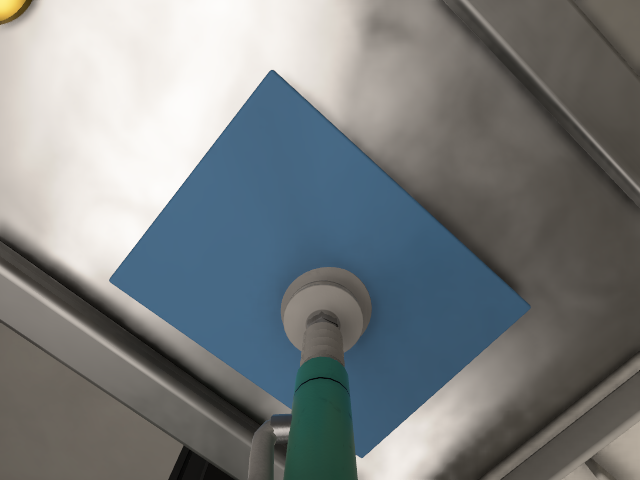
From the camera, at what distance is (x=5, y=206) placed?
18.2 cm

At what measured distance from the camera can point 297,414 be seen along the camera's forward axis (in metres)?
0.105

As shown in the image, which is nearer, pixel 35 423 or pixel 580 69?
pixel 580 69

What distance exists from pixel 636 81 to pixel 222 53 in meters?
0.168

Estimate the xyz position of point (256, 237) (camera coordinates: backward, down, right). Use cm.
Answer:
(-17.1, -0.1, -2.8)

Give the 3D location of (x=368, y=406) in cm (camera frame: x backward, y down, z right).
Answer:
(-19.8, 8.6, 2.5)

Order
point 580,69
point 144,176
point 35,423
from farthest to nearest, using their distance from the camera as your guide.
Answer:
point 35,423
point 144,176
point 580,69

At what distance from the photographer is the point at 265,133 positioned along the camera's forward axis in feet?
0.519

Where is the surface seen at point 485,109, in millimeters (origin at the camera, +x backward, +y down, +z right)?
(-167, -57, 72)

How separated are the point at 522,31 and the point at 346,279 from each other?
12.2 cm

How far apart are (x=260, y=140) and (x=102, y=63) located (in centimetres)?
7.7

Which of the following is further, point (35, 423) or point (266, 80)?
point (35, 423)

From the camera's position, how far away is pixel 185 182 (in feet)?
0.537

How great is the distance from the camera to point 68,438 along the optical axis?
126.0 cm

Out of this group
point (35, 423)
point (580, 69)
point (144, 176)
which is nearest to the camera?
point (580, 69)

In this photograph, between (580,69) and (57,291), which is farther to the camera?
(57,291)

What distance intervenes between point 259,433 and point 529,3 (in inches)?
6.95

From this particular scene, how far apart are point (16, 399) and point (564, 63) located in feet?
5.294

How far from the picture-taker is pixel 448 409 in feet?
0.687

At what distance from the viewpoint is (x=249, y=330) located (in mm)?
184

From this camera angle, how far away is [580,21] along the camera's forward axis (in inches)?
5.79

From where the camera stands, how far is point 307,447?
0.092m

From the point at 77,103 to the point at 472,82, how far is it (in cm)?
17.2
